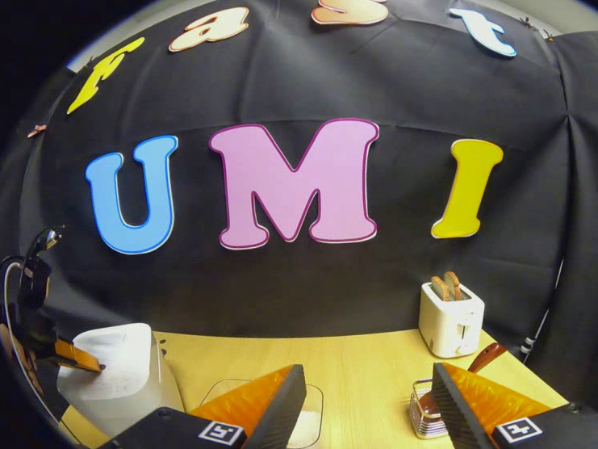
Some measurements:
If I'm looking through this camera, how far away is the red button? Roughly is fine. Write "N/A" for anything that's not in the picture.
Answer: N/A
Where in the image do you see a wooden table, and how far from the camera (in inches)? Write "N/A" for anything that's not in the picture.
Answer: (x=367, y=347), 24 inches
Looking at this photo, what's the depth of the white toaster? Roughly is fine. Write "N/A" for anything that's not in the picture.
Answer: 18 inches.
